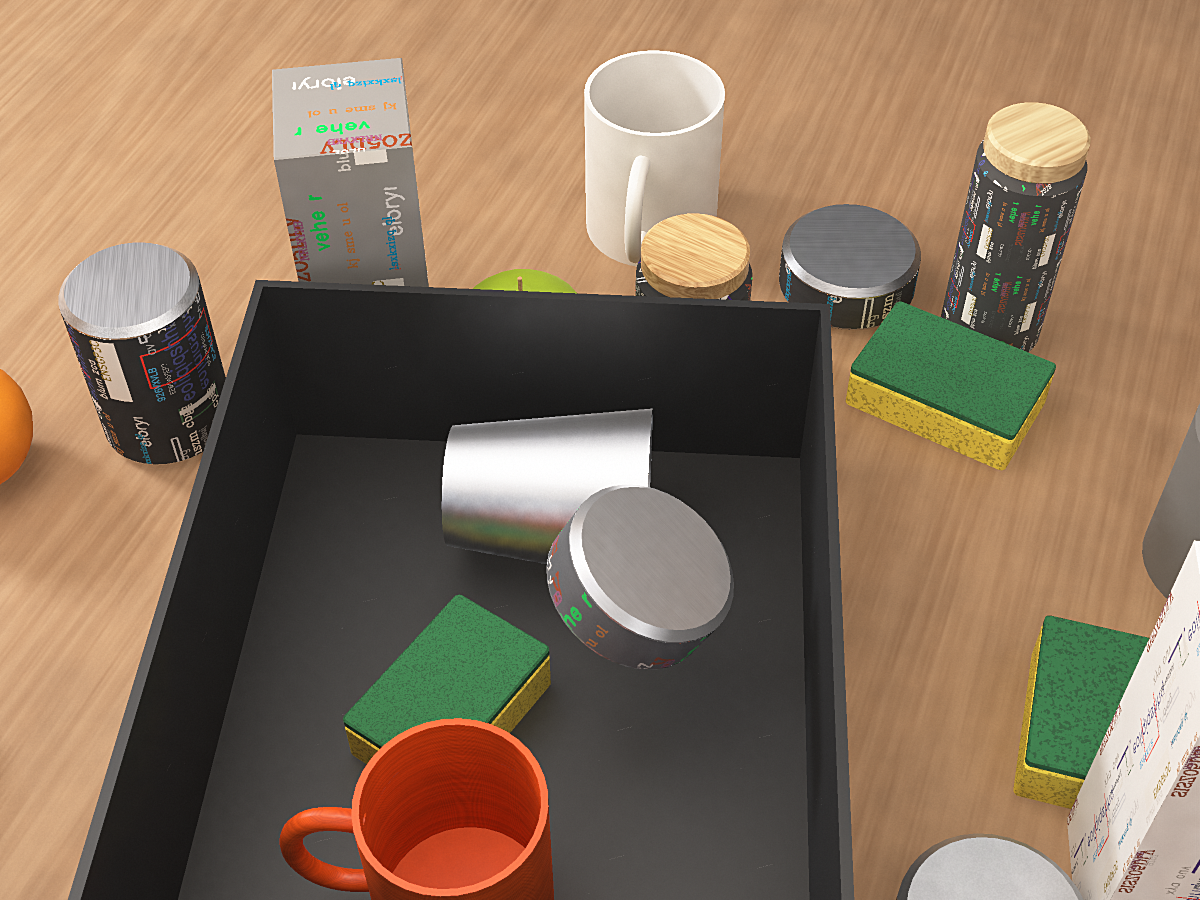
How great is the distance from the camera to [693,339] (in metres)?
0.84

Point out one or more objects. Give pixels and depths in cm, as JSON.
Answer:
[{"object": "can", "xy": [850, 263], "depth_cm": 96.2}, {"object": "jar", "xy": [1017, 222], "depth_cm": 86.7}]

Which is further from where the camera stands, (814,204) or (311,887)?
(814,204)

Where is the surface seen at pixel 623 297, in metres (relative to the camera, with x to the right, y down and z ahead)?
(0.012, -0.079, 0.821)

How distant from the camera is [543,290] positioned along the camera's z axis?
89.0cm

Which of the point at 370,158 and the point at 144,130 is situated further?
the point at 144,130

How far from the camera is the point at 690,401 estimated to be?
34.36 inches

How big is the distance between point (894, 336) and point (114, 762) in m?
0.50

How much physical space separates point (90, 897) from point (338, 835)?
0.504 feet

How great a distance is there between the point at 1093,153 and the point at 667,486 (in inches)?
16.61

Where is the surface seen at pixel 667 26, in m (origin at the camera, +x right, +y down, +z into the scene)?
(0.051, -0.317, 1.185)

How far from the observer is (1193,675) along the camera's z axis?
22.80 inches

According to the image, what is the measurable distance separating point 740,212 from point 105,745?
524mm

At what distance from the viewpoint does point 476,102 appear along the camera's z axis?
1125mm

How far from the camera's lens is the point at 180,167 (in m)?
1.08

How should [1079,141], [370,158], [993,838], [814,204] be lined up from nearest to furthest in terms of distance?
1. [993,838]
2. [370,158]
3. [1079,141]
4. [814,204]

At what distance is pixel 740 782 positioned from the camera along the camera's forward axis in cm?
76.8

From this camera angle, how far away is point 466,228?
1.04 meters
